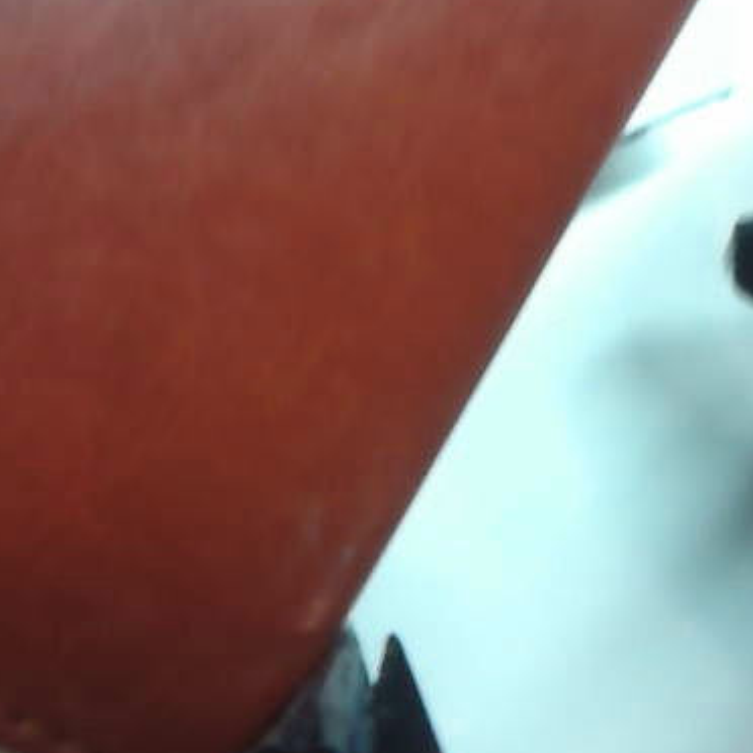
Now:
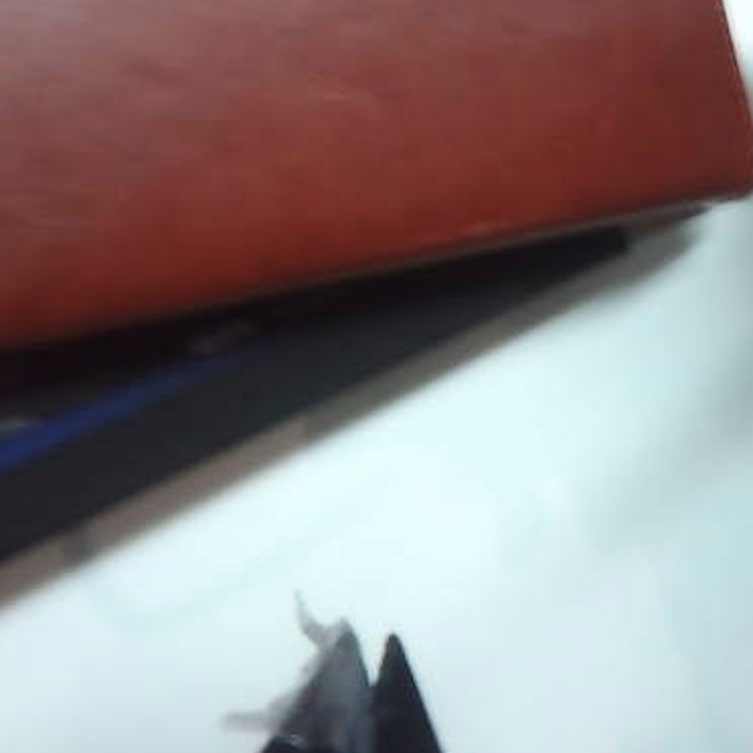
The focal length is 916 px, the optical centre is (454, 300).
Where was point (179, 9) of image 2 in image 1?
out of view
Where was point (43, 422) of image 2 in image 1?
out of view
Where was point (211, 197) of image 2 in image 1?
out of view
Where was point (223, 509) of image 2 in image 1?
out of view
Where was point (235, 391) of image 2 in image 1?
out of view
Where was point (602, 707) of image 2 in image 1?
out of view
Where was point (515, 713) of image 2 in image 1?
out of view
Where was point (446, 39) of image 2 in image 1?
out of view
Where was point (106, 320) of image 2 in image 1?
out of view
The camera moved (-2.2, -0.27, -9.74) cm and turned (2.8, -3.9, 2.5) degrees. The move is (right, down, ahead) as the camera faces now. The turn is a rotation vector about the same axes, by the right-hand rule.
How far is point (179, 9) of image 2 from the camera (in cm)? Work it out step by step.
In image 1: out of view, so can't triangulate
Depth: about 15.9 cm
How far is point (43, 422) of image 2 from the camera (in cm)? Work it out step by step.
In image 1: out of view, so can't triangulate
Depth: about 16.3 cm
